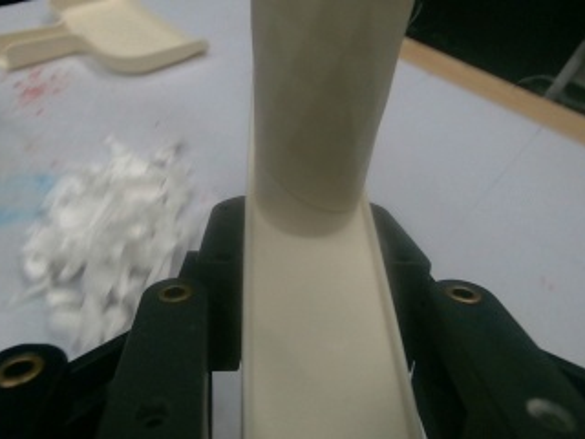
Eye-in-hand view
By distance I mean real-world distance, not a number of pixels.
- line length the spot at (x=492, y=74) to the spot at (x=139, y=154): 67.7 inches.
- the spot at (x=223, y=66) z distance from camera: 15.4 inches.
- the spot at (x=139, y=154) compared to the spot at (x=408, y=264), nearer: The spot at (x=408, y=264).
